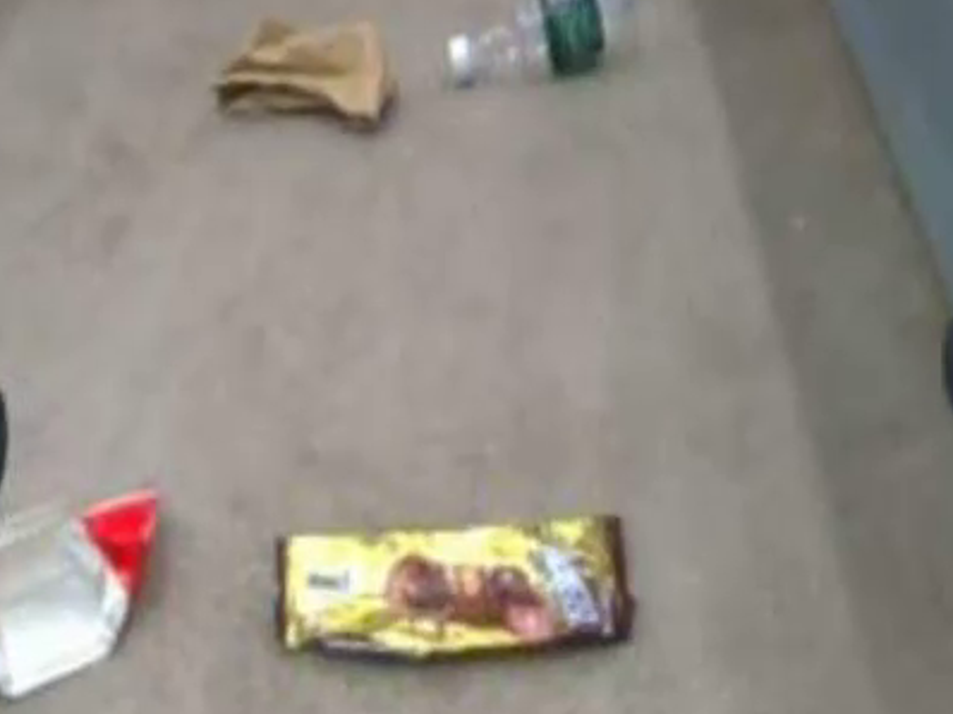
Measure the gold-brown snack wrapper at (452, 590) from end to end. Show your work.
Actual size ≈ 20.2 cm
Opposite edges: (277, 602), (626, 580)
Apparent size = √((626 − 277)² + (602 − 580)²) = 350 px
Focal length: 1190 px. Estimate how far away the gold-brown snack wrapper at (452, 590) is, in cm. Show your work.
Distance from the camera = focal length × actual size ÷ apparent size = 1190 × 20.2 ÷ 350 = 68.7 cm
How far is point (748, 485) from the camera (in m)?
0.73
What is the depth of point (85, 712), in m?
0.68
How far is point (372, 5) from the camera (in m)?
1.32
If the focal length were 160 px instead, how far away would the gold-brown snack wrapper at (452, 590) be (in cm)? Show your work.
Distance from the camera = focal length × actual size ÷ apparent size = 160 × 20.2 ÷ 350 = 9.2 cm
